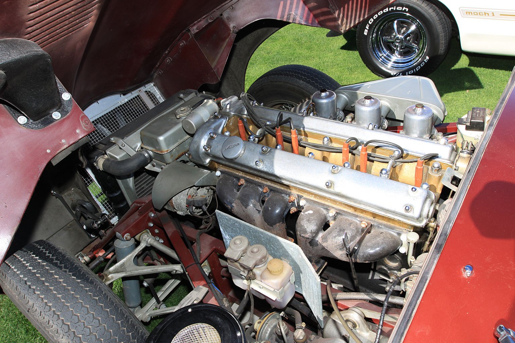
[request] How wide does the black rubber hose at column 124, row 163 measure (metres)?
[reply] 0.043m, roughly.
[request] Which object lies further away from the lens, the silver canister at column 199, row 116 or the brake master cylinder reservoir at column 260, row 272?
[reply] The farther one is the silver canister.
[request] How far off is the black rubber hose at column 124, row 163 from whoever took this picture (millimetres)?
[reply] Roughly 1383mm.
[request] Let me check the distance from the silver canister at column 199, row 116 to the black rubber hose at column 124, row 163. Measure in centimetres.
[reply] They're about 25.4cm apart.
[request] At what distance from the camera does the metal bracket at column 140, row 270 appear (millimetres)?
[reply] Estimated at 1328mm.
